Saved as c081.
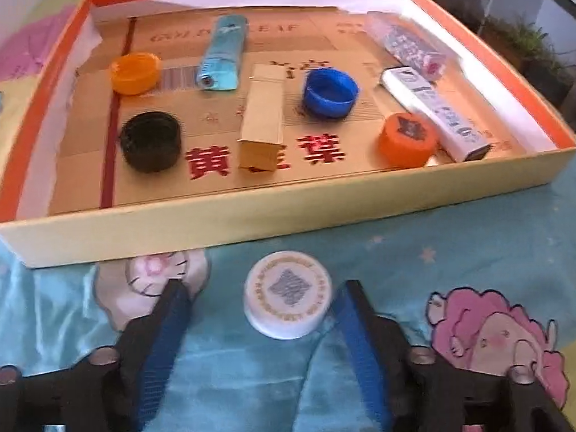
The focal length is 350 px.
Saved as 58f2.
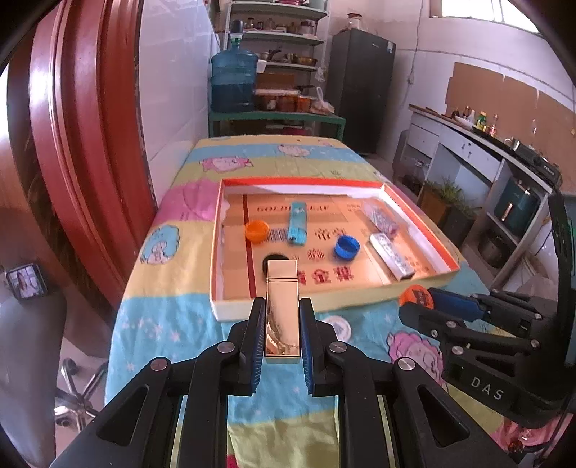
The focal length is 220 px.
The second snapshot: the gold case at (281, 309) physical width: 17 mm
